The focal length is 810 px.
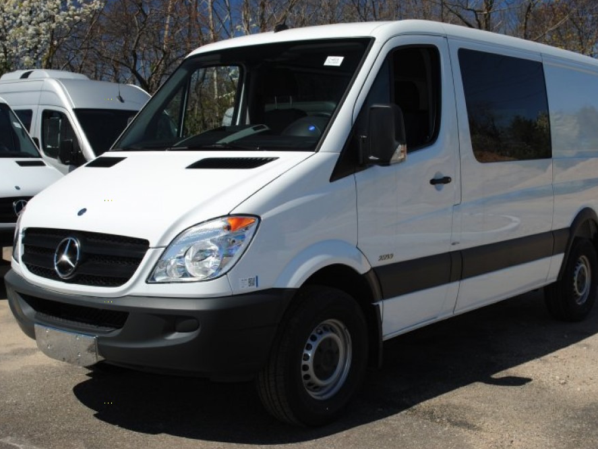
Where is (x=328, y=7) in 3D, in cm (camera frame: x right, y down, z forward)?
(72, -526, 1978)

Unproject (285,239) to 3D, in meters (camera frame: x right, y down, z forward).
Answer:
(-0.07, 0.08, 4.26)

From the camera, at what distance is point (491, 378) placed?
558 cm

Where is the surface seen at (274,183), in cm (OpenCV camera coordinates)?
(-13, -22, 429)

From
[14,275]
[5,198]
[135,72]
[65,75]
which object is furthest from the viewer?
[135,72]

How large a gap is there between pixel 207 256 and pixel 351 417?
1.43 meters

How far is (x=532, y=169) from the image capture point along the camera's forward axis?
6.45 metres

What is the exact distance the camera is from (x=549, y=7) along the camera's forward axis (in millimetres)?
22108

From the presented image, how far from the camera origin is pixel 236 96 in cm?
580

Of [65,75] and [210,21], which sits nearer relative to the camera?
[65,75]

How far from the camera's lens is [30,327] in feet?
15.3

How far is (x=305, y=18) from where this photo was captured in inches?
766

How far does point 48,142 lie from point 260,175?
7.78 m

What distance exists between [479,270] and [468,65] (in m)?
1.46

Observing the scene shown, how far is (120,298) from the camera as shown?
13.7ft

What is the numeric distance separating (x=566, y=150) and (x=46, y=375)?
461cm

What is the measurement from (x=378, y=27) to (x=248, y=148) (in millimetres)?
1172

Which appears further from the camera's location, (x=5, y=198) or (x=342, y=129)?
(x=5, y=198)

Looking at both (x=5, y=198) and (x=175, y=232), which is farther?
(x=5, y=198)

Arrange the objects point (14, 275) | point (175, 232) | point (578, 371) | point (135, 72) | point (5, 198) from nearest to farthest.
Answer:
point (175, 232)
point (14, 275)
point (578, 371)
point (5, 198)
point (135, 72)

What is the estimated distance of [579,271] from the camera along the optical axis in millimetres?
7425

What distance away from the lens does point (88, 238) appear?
440 cm

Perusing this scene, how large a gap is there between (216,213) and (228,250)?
0.21 metres
